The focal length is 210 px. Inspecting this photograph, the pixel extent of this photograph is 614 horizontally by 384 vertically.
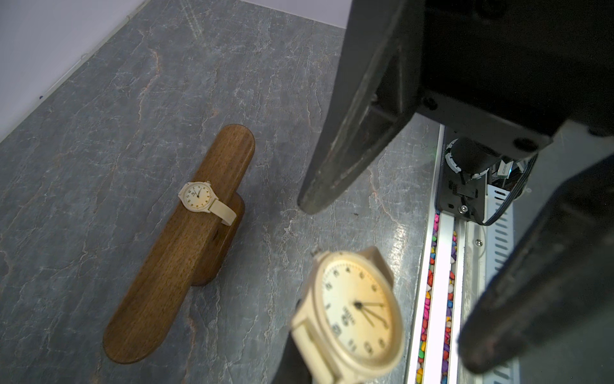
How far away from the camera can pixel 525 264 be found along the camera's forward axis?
0.066 m

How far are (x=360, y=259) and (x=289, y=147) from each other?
0.316 m

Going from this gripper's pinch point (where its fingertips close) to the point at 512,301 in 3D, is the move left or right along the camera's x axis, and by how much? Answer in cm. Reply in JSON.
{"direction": "right", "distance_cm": 5.9}

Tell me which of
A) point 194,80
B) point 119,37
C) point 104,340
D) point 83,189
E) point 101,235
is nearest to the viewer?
point 104,340

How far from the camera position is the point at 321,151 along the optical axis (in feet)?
0.277

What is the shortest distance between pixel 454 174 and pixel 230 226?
0.353 metres

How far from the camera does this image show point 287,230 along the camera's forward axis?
320mm

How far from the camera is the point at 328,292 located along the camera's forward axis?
0.067 m

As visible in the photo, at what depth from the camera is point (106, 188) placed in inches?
13.25

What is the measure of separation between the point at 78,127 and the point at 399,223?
0.565 m

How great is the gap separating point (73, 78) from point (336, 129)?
0.608 metres

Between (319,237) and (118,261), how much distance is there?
28.2cm

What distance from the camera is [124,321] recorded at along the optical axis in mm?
200

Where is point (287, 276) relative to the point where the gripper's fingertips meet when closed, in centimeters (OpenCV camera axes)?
(-3.0, 6.2, 20.1)

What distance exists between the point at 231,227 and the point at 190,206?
0.253 feet

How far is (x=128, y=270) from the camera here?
29.4cm

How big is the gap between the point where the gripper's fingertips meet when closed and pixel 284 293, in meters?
0.212

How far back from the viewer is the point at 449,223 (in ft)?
1.087

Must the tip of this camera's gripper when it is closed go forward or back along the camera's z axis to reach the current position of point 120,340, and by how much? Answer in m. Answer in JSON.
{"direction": "forward", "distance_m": 0.100}

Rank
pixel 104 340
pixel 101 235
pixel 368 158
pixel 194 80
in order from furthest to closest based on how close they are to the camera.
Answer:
pixel 194 80 > pixel 101 235 > pixel 104 340 > pixel 368 158

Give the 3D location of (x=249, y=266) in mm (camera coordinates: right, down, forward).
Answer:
(-84, 100, 300)

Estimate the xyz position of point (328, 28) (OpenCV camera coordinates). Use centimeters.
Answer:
(4.3, -34.6, 49.7)

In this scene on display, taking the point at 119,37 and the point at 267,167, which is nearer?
the point at 267,167

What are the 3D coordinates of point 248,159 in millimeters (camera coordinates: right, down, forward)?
(-80, -37, 282)

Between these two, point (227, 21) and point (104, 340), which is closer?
point (104, 340)

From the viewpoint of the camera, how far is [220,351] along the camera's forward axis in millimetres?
263

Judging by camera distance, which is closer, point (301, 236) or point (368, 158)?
point (368, 158)
